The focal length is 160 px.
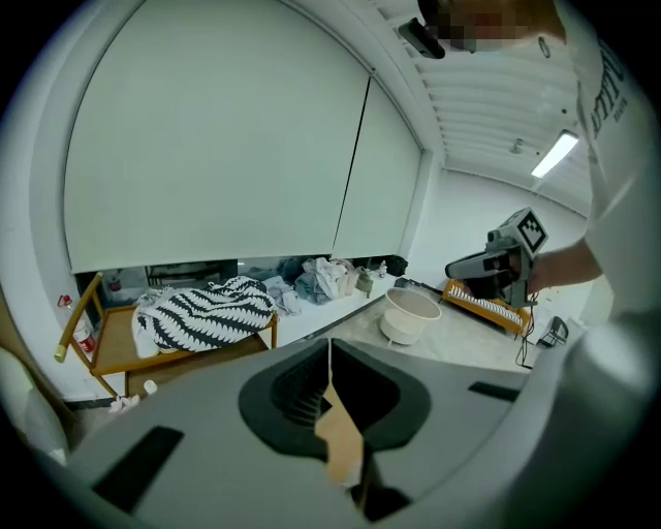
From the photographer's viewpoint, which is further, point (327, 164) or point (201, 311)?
point (327, 164)

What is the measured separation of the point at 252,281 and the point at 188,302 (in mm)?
270

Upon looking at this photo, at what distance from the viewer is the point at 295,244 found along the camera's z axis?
112.2 cm

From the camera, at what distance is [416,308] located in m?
1.668

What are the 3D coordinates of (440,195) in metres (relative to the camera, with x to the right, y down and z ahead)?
(2.506, -1.568, 2.953)

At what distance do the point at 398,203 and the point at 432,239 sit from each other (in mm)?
1780

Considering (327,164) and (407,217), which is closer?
(327,164)

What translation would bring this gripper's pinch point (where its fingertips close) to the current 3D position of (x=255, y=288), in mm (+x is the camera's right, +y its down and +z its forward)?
(-298, 41, 462)

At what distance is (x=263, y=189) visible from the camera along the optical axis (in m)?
0.812

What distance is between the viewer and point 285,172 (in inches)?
33.80

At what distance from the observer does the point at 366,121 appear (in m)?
1.116

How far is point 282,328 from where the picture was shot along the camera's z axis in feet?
3.394

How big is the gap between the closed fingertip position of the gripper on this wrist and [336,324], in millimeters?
1647

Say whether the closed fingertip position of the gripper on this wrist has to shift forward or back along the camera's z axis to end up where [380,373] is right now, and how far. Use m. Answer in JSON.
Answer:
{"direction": "back", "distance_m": 0.048}

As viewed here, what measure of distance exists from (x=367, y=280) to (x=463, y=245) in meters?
2.830

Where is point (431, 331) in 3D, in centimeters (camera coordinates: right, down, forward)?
(139.6, 92.1, 184.7)

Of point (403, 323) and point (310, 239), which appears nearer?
point (310, 239)

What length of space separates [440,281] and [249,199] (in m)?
3.987

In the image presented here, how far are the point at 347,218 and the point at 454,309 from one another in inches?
119.18

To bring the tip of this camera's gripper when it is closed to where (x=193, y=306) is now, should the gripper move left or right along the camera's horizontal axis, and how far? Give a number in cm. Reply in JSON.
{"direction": "left", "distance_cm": 50.8}

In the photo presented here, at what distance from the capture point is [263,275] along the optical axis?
1.264 meters

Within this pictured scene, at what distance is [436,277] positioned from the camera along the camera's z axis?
10.769ft

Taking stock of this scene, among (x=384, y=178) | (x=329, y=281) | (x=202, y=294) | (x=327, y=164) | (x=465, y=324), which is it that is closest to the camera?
(x=202, y=294)

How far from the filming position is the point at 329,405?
0.433 m

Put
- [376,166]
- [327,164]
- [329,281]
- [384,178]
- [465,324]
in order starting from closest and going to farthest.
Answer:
1. [327,164]
2. [329,281]
3. [376,166]
4. [384,178]
5. [465,324]

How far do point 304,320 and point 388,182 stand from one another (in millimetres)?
1821

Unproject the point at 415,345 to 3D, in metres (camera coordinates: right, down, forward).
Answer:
(0.977, 0.927, 1.540)
